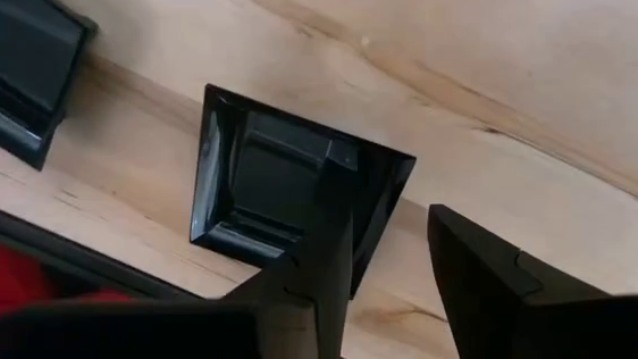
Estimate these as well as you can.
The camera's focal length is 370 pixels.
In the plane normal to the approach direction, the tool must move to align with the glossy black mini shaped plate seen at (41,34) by 0.107m to the left and 0.051m up.
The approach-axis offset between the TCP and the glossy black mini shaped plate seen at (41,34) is 0.021m.
